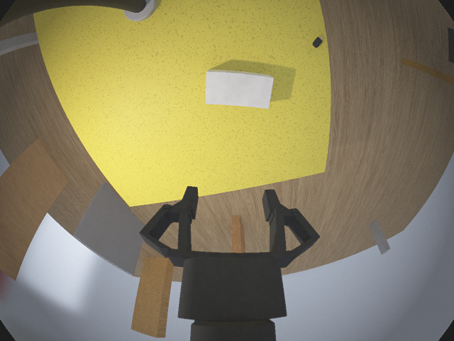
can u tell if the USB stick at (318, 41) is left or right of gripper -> Right for the USB stick at (318, 41).
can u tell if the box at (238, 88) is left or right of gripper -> Right for the box at (238, 88).
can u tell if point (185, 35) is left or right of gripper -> Left for point (185, 35).
